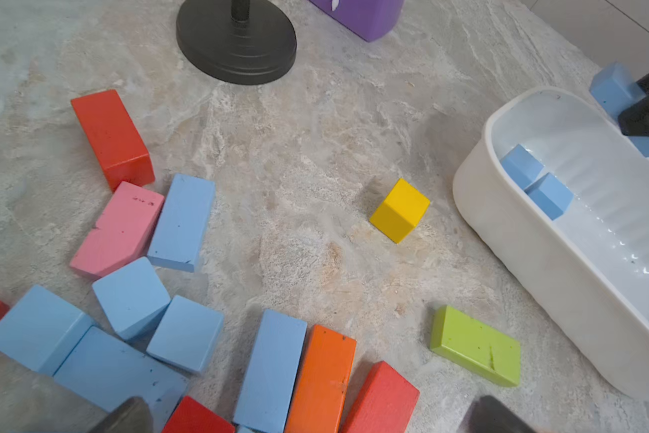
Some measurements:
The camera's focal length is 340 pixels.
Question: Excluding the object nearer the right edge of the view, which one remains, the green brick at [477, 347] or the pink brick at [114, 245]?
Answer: The pink brick

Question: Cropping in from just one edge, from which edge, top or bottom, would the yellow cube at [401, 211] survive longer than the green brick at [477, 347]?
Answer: Bottom

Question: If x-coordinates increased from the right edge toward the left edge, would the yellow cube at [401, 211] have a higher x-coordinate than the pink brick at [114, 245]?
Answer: No

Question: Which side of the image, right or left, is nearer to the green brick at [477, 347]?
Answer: Right

